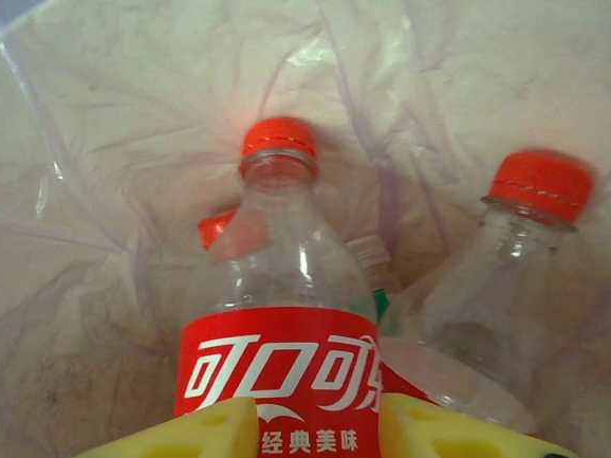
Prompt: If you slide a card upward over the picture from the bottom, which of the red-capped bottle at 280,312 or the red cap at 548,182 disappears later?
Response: the red cap

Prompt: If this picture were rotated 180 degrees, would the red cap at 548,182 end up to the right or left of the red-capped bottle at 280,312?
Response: left

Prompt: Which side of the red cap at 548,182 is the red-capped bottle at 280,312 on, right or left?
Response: left

